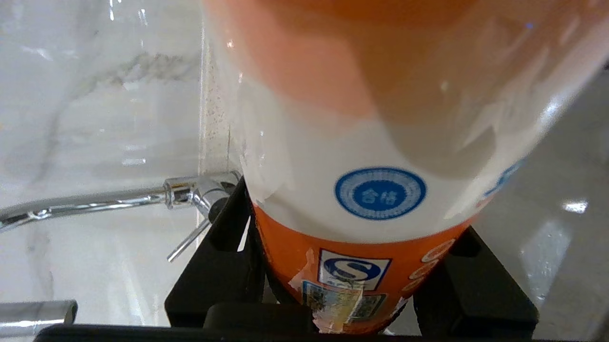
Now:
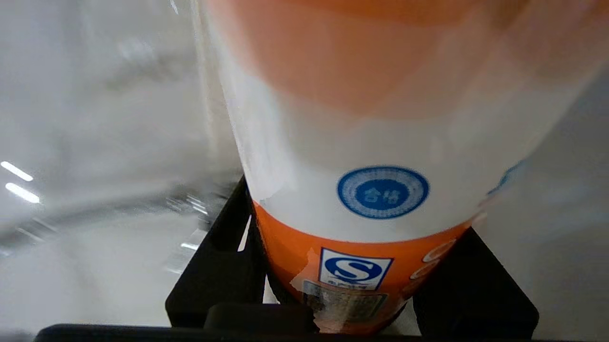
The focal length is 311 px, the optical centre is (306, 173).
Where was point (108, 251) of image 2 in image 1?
[81, 249]
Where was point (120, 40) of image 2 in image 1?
[136, 36]
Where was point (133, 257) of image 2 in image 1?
[107, 255]
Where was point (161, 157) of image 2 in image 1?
[154, 152]
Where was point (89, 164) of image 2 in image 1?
[80, 152]
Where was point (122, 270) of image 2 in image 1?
[93, 270]
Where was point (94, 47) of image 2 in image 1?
[110, 38]
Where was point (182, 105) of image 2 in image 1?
[182, 104]
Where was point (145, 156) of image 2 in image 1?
[139, 150]
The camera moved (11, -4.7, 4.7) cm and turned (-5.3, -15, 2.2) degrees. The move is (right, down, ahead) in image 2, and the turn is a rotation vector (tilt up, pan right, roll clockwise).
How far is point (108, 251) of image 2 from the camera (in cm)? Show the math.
Same point in image 1: (81, 249)
Lens distortion: small
With the camera's turn undone = (81, 249) rotated by (5.3, 15, -2.2) degrees = (192, 217)
Parallax in x = 192 - 108 = 84 px
Pixels from centre = 192 - 306 = -114 px
Depth = (focal length × move right - pixels from centre × move ahead) / parallax = (311 × 11 - (-114) × 4.7) / 84 = (3421 - (-535.8)) / 84 = 3956.8 / 84 = 47.1 cm
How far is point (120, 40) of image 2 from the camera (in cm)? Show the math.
Same point in image 1: (136, 36)
Lens distortion: small
With the camera's turn undone = (136, 36) rotated by (5.3, 15, -2.2) degrees = (221, 21)
Parallax in x = 221 - 120 = 101 px
Pixels from centre = 221 - 306 = -85 px
Depth = (focal length × move right - pixels from centre × move ahead) / parallax = (311 × 11 - (-85) × 4.7) / 101 = (3421 - (-399.5)) / 101 = 3820.5 / 101 = 37.8 cm
